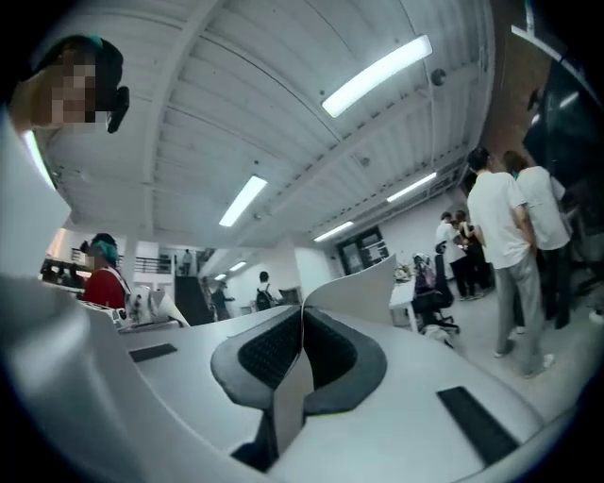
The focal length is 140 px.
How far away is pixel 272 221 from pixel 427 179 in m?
3.64

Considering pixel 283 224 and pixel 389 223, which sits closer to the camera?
pixel 283 224

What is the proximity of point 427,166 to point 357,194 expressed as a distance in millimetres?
1865

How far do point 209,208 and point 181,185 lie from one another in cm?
75.7

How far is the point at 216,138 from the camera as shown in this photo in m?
1.35

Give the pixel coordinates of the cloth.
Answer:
[363,283]

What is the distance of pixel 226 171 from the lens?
1.83 m

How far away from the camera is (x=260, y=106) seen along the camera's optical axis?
1164 mm

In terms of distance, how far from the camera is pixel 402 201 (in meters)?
3.62

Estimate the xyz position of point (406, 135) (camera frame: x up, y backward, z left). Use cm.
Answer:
(166.9, -175.9, -171.0)

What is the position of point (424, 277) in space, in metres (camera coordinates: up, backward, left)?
(-0.823, -2.269, -2.402)

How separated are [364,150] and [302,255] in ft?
9.99

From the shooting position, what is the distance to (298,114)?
1.35 m

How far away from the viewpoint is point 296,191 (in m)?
2.37

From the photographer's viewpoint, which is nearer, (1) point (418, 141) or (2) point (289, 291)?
(1) point (418, 141)

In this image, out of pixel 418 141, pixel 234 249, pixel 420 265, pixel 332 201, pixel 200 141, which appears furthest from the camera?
pixel 234 249

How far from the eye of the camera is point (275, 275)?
4300 millimetres

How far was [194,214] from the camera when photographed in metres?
2.46
